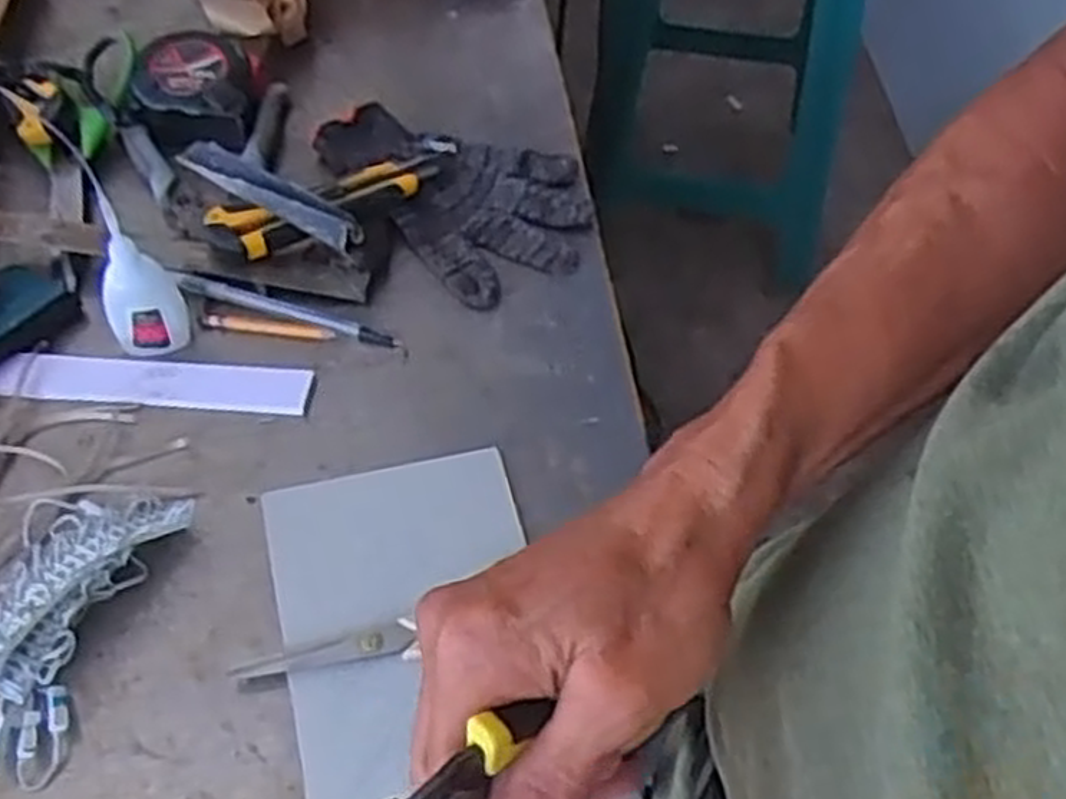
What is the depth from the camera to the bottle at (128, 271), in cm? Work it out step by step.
Edge pixels: (51, 123), (129, 355)
Real span parallel to the image plane ≈ 13.8 cm
Apparent span = √((129 - 51)² + (355 - 123)²) = 245 px
Focal length ≈ 1100 px
Depth = focal length × real span / apparent span = 1100 × 13.8 / 245 = 62.0 cm
